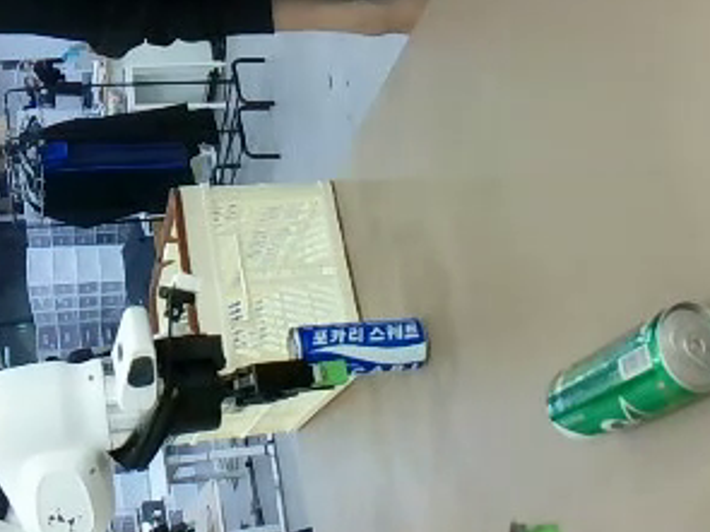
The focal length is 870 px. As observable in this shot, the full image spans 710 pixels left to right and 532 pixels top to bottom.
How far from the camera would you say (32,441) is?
71.2 cm

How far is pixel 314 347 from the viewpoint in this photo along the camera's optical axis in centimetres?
83.0

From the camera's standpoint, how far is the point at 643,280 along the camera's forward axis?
542 millimetres

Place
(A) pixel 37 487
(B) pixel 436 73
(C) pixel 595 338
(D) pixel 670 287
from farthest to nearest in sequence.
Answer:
(B) pixel 436 73 > (A) pixel 37 487 > (C) pixel 595 338 > (D) pixel 670 287

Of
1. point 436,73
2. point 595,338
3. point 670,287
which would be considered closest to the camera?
point 670,287

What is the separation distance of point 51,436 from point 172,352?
5.31 inches

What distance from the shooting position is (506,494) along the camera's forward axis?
2.404ft

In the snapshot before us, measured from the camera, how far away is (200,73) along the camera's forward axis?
21.139 feet

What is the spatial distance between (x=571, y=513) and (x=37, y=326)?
5186mm

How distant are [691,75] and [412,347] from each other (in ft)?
1.472

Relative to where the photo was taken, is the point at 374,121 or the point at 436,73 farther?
the point at 374,121

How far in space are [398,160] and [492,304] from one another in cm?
23.0

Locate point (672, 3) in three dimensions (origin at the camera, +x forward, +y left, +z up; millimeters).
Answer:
(488, -195, 158)

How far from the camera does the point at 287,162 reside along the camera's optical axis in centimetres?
471.0

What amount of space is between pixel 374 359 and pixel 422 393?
0.078 metres

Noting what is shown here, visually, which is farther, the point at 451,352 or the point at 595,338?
the point at 451,352

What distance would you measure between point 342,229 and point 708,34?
66.8 centimetres

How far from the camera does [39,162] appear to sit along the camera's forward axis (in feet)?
16.893

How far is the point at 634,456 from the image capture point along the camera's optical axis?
1.840 ft

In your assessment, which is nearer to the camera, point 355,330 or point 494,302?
point 494,302

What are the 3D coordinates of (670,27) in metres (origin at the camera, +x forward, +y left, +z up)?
(0.492, -0.193, 0.144)

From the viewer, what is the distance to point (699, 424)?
1.635 feet

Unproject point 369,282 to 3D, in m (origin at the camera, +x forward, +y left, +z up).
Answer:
(1.009, -0.017, -0.020)
